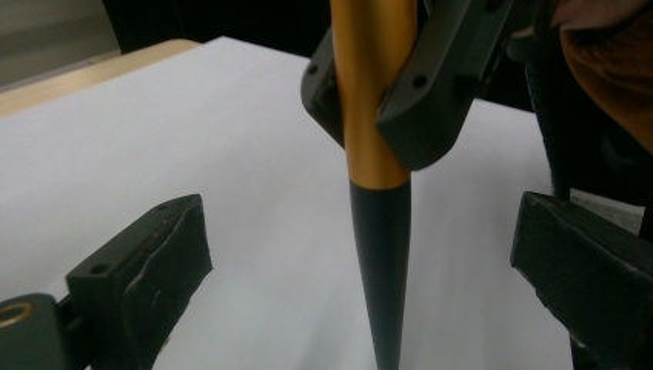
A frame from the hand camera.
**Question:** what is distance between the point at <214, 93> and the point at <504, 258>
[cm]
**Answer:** 35 centimeters

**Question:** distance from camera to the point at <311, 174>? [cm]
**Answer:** 29 centimeters

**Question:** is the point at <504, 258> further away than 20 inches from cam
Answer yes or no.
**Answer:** no

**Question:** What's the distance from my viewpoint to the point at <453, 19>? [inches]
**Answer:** 3 inches

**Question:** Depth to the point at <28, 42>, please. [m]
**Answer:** 1.22 meters

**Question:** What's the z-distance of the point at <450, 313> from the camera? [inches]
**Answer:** 8 inches

